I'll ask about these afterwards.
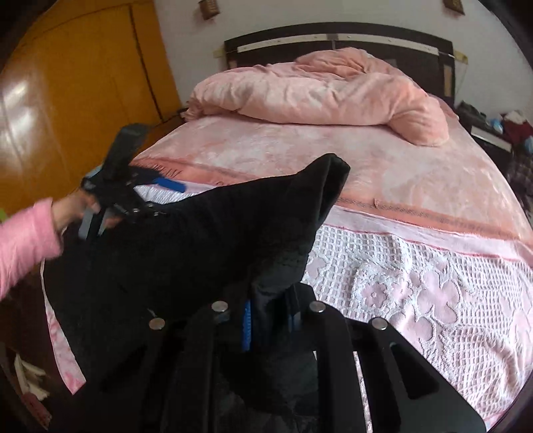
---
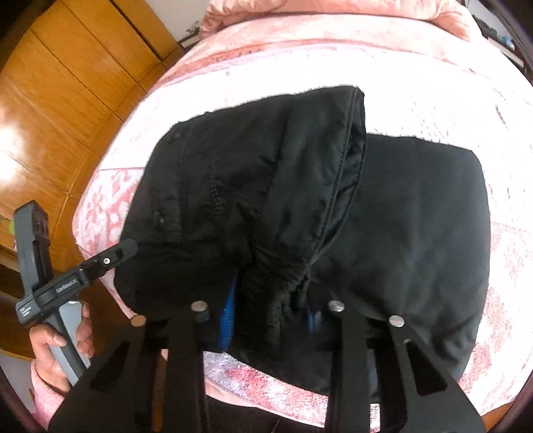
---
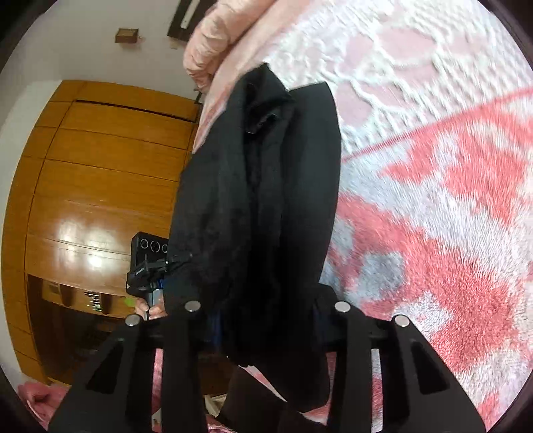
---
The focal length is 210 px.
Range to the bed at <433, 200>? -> 10 cm
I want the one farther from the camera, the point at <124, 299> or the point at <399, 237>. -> The point at <124, 299>
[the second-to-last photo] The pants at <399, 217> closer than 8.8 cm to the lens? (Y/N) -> N
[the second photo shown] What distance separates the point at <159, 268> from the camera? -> 17 cm
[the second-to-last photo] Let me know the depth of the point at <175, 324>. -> 7 cm
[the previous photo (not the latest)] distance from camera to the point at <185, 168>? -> 16 cm
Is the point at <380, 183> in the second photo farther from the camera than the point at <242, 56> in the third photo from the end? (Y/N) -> N
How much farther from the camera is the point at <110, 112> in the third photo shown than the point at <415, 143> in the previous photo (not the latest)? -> 143 cm
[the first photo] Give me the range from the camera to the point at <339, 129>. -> 62 cm
